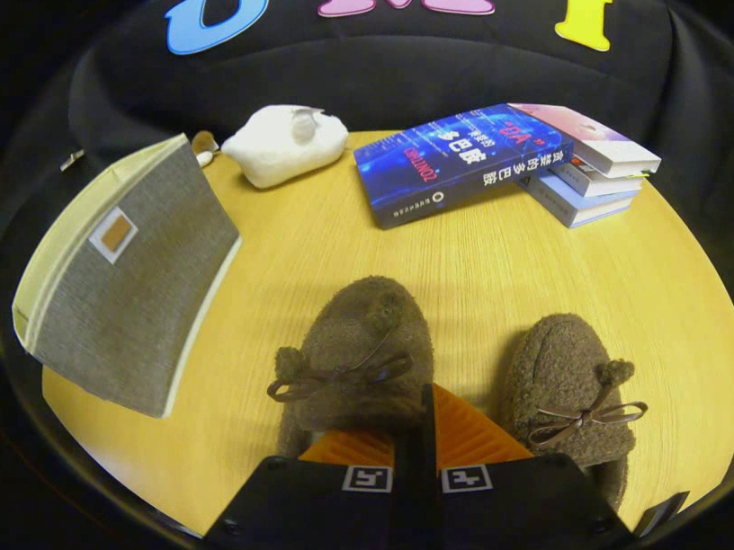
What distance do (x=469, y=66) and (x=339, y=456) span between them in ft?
2.272

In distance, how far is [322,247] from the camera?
328mm

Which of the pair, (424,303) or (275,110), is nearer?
(424,303)

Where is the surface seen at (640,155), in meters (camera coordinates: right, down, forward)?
(0.358, -0.193, 0.236)

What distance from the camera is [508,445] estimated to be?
78 mm

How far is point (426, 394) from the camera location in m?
0.125

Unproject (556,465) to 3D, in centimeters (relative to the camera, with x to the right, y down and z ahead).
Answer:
(5.0, 6.4, 5.4)

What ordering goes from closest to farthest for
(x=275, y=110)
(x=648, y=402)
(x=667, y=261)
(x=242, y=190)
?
(x=648, y=402)
(x=667, y=261)
(x=275, y=110)
(x=242, y=190)

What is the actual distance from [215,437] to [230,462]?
0.030 m

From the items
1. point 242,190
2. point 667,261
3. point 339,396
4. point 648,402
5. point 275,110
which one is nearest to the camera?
point 339,396

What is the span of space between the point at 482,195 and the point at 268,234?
0.919 ft

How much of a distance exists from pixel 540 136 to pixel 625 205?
17.6 cm

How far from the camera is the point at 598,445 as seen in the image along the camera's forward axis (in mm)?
86

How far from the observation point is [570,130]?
0.932ft

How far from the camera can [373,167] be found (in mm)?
360

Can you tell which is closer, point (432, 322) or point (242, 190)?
point (432, 322)

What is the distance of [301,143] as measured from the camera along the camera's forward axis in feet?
1.210

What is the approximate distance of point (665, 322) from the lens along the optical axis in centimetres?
18.2

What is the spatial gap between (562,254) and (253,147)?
424 mm

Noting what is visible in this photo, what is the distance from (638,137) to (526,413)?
2.937 ft

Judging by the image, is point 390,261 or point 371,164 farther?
point 371,164

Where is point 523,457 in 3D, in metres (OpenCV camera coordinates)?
(0.047, 0.069, 0.068)

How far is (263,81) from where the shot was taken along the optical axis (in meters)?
0.487
